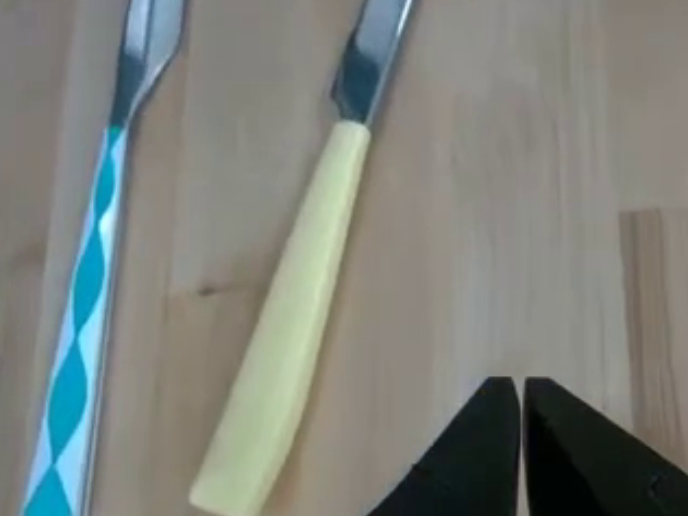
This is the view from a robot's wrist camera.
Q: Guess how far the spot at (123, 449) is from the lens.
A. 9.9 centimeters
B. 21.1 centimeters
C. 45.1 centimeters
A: B. 21.1 centimeters
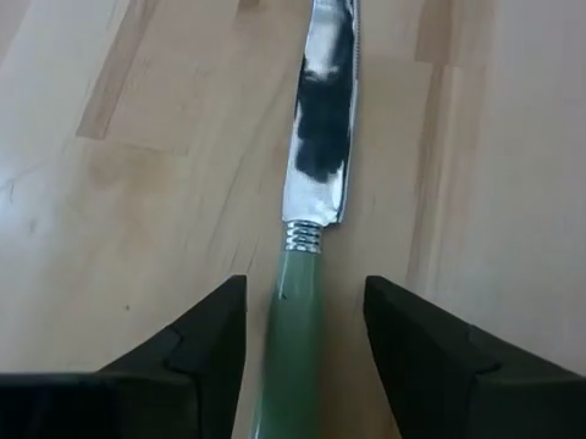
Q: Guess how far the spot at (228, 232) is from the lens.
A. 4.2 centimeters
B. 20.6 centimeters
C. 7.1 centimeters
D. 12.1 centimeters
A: D. 12.1 centimeters
